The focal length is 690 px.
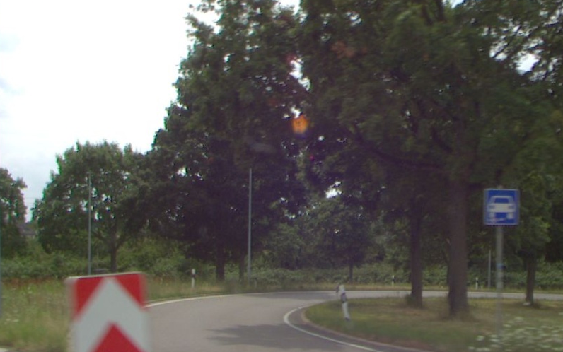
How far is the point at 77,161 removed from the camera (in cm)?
6073

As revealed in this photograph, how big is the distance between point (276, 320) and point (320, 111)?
23.1 feet

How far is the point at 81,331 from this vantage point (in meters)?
3.81

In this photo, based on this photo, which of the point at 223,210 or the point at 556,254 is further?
the point at 556,254

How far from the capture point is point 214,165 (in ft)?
163

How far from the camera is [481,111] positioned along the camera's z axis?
15.5 m

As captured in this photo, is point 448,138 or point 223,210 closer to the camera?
point 448,138

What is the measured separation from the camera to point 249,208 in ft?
152

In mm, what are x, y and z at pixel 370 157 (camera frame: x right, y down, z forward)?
(2939, -554, 22796)

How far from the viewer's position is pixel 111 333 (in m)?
3.92

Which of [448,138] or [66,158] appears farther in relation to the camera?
[66,158]

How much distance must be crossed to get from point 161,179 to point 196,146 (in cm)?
300

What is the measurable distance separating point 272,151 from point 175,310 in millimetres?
7055

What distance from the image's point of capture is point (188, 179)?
43534mm

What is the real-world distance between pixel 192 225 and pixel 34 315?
3372 centimetres

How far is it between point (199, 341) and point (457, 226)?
955 centimetres

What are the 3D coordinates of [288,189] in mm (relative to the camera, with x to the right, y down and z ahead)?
(478, 867, 46727)

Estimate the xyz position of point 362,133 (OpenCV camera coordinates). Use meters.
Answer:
(2.85, -1.39, 24.47)

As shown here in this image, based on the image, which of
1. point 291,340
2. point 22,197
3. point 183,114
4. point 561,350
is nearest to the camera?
point 561,350

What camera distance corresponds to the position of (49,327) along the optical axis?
12.8 meters

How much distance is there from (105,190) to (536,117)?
48132 mm

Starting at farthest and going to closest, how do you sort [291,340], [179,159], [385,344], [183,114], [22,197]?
[22,197] → [183,114] → [179,159] → [291,340] → [385,344]

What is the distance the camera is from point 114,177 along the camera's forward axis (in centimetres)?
6036
